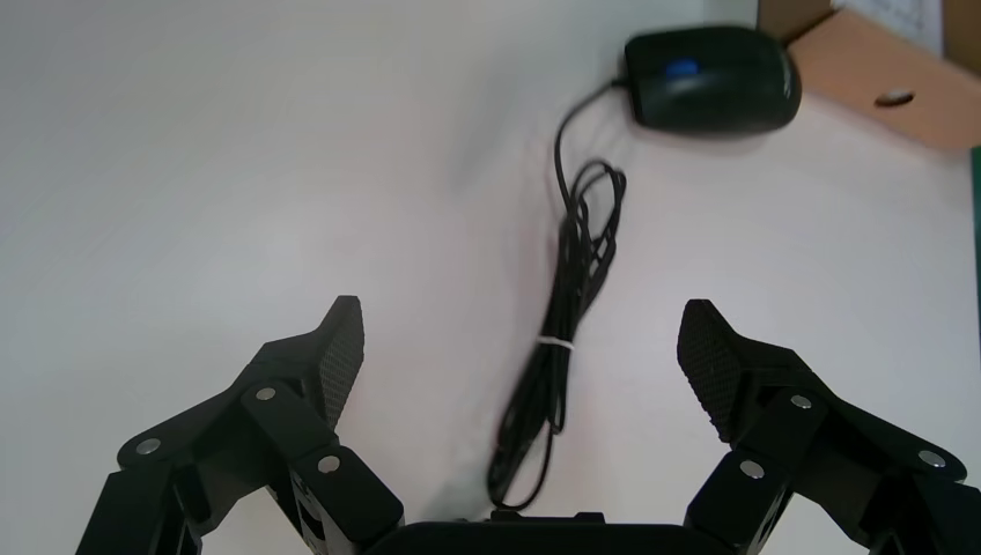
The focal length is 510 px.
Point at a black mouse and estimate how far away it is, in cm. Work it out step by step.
Position in the image: (712, 78)
Edges: (625, 79), (799, 79)
Span in pixels = 799 − 625 = 174 px
True span ≈ 10.3 cm
Distance from the camera = focal length × true span / span in pixels = 510 × 10.3 / 174 = 30.2 cm
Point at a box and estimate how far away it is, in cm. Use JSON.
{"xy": [891, 82], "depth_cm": 31.4}
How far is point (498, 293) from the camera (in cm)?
25.4
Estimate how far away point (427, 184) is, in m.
0.26
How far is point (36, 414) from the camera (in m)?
0.20
